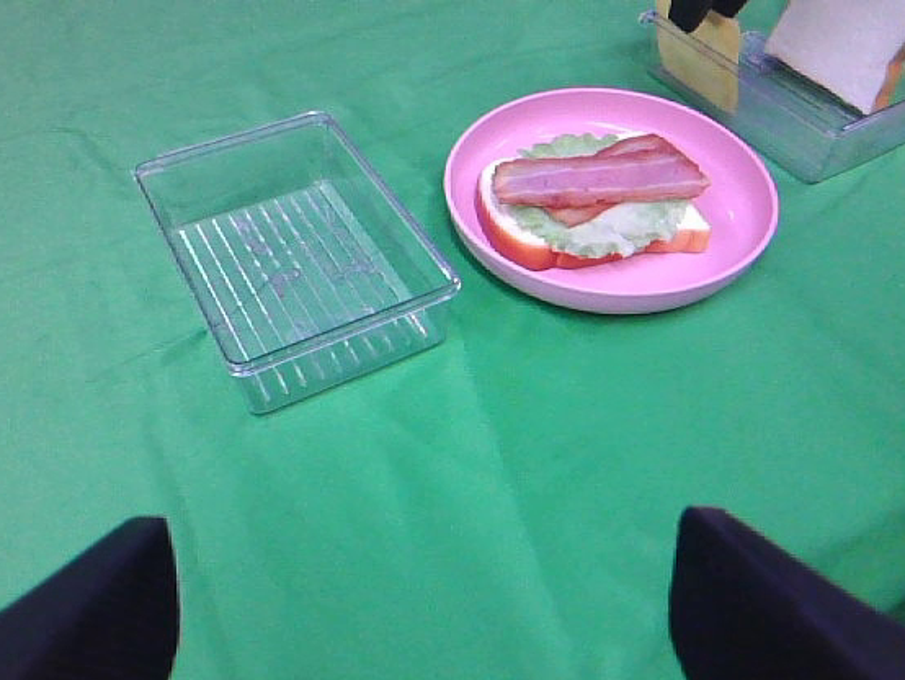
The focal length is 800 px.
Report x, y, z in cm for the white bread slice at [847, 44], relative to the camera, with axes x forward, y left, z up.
(60.9, -31.8, 23.3)

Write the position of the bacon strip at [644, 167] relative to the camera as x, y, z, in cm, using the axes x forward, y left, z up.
(52.0, -14.3, 12.1)

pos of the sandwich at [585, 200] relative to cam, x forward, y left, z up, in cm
(50.5, -10.3, 9.8)

